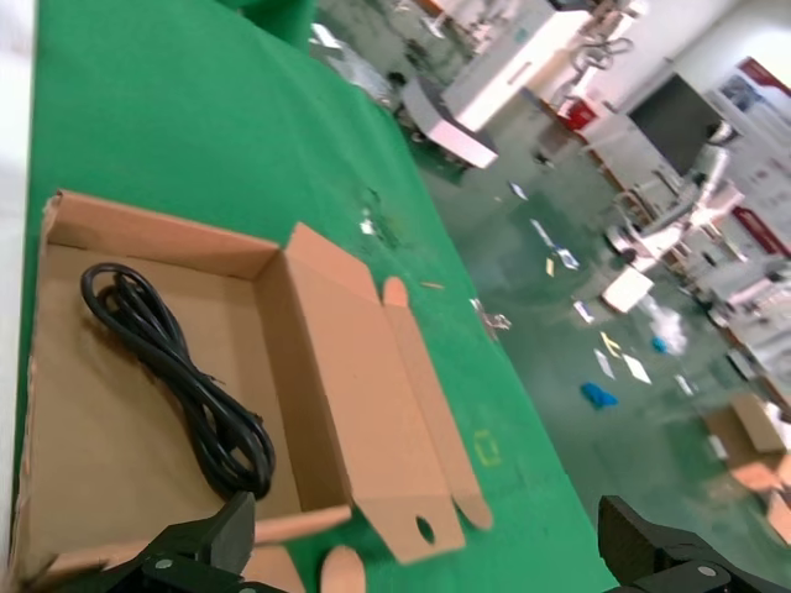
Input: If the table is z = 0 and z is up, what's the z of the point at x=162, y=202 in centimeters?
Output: Its height is 0.0 cm.
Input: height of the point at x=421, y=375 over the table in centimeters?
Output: Its height is 0.0 cm.
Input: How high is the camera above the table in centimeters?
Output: It's 32.2 cm up.
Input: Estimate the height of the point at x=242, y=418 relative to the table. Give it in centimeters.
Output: It's 3.9 cm up.
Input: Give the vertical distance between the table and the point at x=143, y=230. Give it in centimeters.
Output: It's 2.9 cm up.
